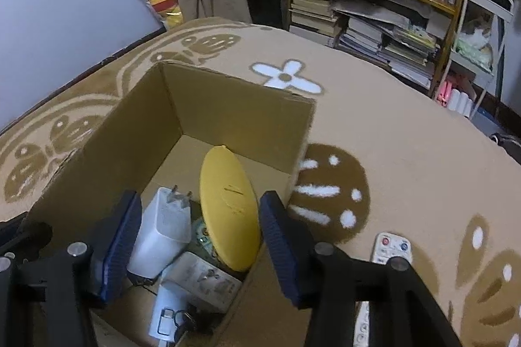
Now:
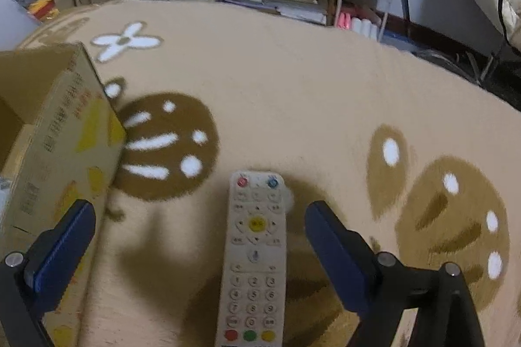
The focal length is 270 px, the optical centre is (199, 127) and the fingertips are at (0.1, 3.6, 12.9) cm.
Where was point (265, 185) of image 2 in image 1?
[399, 247]
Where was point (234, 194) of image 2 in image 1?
[378, 250]
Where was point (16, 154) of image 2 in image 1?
[178, 165]
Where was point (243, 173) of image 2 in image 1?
[386, 234]
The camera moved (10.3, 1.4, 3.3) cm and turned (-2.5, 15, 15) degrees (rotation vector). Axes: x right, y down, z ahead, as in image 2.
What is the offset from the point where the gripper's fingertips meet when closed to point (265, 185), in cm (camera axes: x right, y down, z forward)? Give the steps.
Same point in image 1: (399, 247)
Lens distortion: too large to triangulate
Depth ≈ 19.4 cm
Right of the camera ≈ 5.0 cm
Down from the camera ≈ 4.4 cm
Offset = (right, down, depth) − fingertips = (5.0, 4.4, 19.4) − (0.1, 3.6, 12.9) = (4.9, 0.8, 6.5) cm
Would the fingertips close on that exact spot? no
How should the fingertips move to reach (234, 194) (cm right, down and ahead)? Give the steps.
Same point in image 1: (378, 250)
Lens distortion: too large to triangulate
Depth ≈ 19.2 cm
Right of the camera ≈ 2.6 cm
Down from the camera ≈ 4.9 cm
Offset = (right, down, depth) − fingertips = (2.6, 4.9, 19.2) − (0.1, 3.6, 12.9) = (2.5, 1.3, 6.3) cm
Would the fingertips close on that exact spot? no
